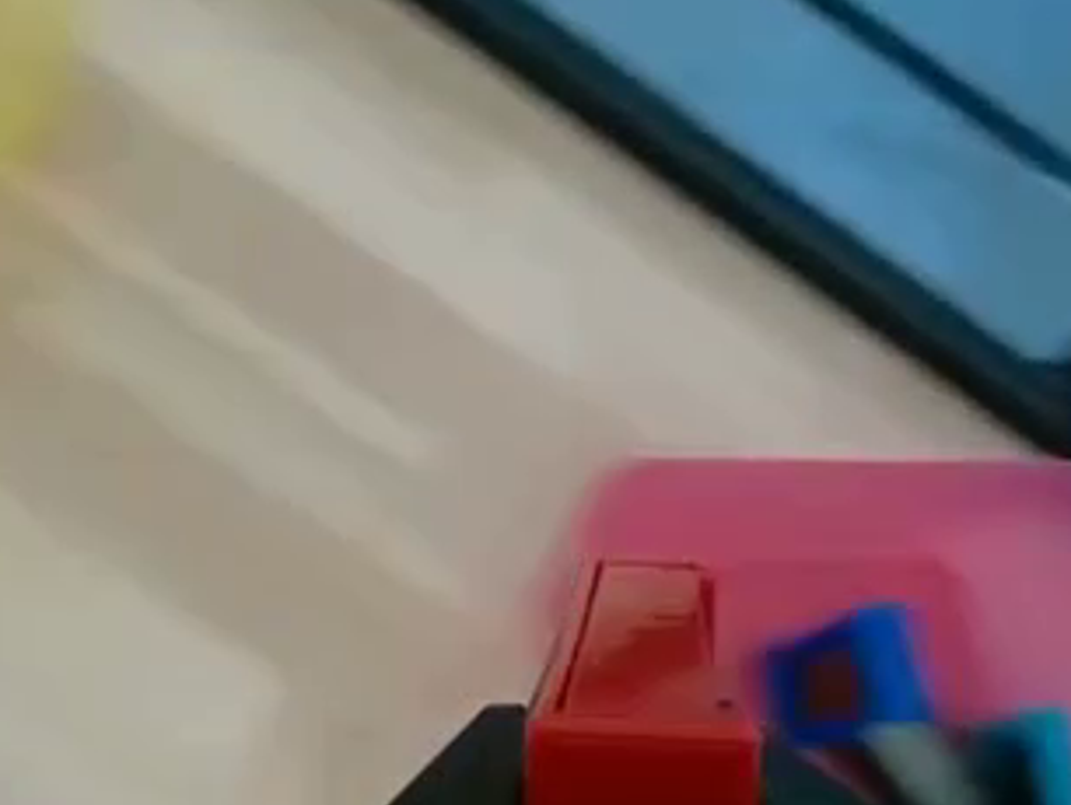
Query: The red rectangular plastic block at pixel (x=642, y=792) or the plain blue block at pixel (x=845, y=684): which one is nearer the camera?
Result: Going with the red rectangular plastic block.
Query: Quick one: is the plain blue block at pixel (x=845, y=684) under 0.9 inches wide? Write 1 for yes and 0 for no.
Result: 0
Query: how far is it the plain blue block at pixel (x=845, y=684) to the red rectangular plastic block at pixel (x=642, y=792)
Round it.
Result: Looks like 11 inches.
